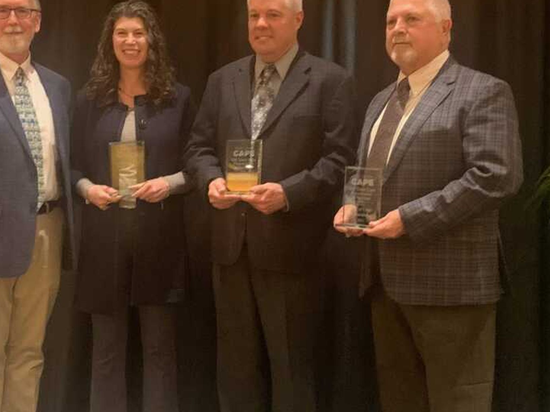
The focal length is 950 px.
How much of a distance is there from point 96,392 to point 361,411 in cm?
97

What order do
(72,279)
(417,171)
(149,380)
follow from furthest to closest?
1. (72,279)
2. (149,380)
3. (417,171)

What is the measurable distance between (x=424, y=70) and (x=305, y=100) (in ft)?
1.26

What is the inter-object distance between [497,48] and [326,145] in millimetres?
817

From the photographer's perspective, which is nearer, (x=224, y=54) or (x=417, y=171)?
(x=417, y=171)

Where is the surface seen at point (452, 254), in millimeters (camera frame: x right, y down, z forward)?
(457, 125, 2476)

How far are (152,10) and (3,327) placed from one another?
1.12 m

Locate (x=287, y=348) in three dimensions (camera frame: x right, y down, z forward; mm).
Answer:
(35, 424, 2814)

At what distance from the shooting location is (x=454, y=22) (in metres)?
3.28

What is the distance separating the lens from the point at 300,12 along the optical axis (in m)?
2.81

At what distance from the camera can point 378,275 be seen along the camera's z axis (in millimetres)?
2666

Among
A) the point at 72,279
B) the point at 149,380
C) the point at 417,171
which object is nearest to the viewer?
the point at 417,171

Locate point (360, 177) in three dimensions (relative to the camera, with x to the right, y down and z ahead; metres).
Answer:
(0.22, -0.08, 2.48)

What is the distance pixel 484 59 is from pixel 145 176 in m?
1.24

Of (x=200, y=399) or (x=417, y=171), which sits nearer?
(x=417, y=171)

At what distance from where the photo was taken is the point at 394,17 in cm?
255

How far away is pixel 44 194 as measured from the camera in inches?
117

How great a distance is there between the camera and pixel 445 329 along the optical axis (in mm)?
2504

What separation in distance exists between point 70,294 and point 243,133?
47.3 inches

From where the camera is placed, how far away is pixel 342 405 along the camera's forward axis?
3.41 m

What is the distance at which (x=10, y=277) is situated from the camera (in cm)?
289

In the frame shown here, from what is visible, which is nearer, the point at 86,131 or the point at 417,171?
the point at 417,171

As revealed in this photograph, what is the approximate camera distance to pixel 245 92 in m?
2.86
